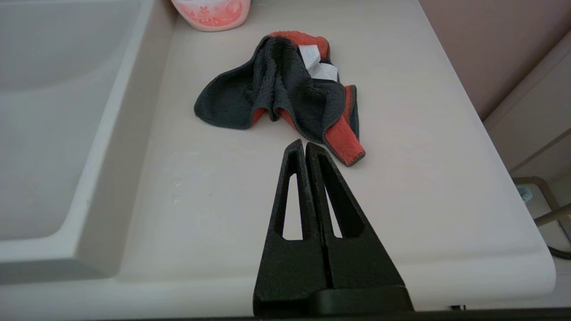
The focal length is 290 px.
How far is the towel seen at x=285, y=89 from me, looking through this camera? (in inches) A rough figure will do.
12in.

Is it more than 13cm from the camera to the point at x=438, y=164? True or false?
True.

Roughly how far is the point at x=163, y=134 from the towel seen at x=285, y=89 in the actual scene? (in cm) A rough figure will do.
14cm.

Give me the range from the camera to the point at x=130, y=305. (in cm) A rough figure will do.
24cm.

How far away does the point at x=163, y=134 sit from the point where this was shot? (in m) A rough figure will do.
0.32m.

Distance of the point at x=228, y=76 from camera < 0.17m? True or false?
False.

